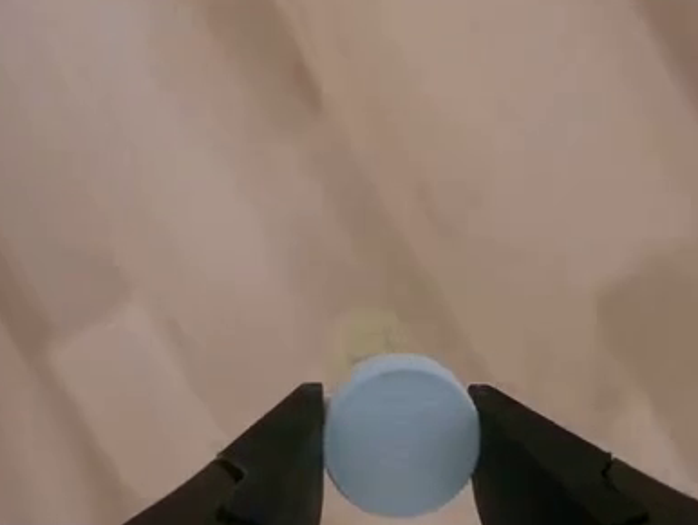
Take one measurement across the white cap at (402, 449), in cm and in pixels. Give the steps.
Physical size ≈ 2.7 cm
Edge pixels: (402, 353), (402, 516)
Size in pixels = 516 − 353 = 163 px
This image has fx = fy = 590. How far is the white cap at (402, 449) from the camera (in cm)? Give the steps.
Distance = focal length × physical size / size in pixels = 590 × 2.7 / 163 = 9.8 cm
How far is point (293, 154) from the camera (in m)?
0.203
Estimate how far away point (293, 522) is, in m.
0.071
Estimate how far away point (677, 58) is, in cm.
20.0
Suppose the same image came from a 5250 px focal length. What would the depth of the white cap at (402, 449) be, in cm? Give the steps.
Distance = focal length × physical size / size in pixels = 5250 × 2.7 / 163 = 87.0 cm
